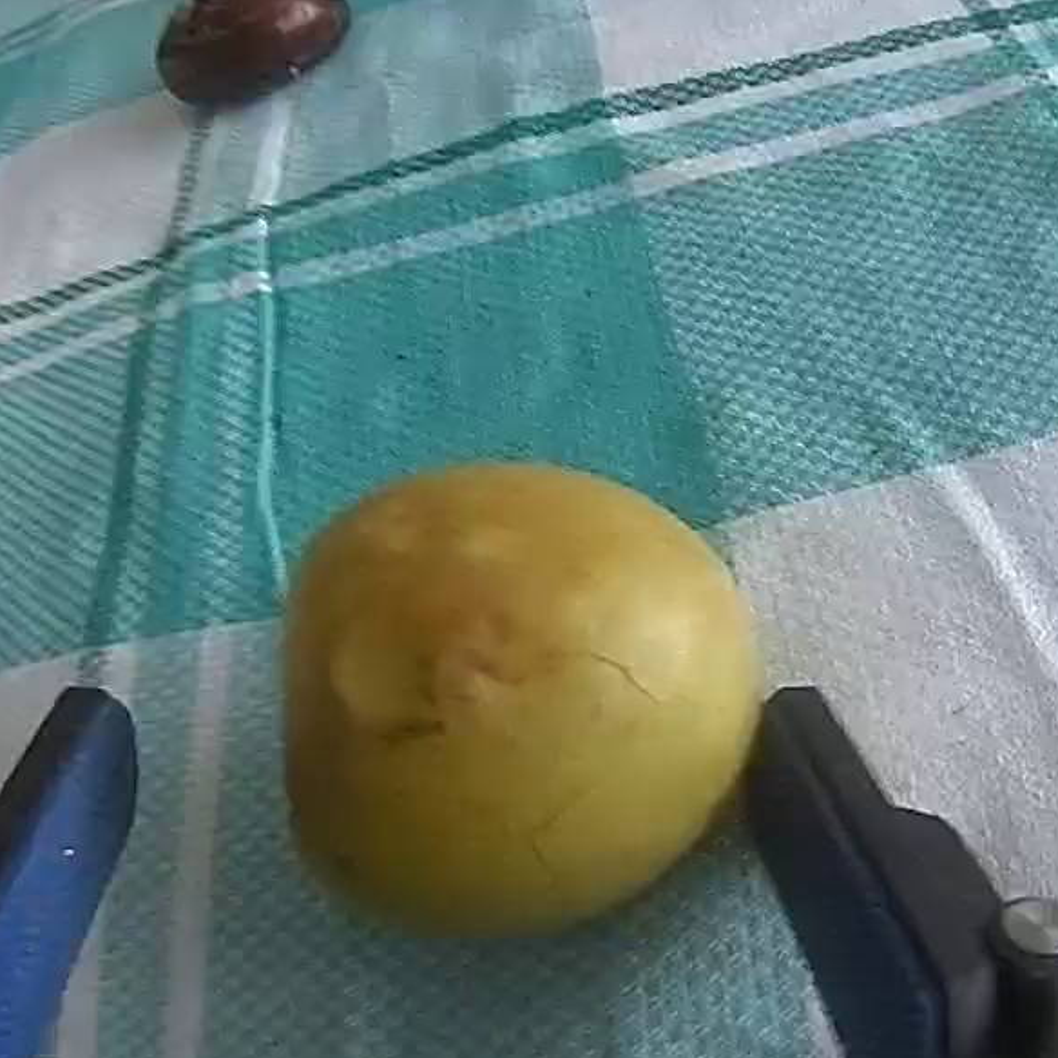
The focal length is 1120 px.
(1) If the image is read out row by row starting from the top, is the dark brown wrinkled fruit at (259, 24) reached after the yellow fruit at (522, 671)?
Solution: No.
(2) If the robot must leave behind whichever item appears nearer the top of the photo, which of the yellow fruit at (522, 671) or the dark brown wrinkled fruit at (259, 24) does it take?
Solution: The yellow fruit.
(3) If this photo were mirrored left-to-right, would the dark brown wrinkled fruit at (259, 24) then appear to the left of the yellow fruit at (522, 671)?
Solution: No.
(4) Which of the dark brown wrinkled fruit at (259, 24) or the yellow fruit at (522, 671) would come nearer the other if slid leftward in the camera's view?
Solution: The yellow fruit.
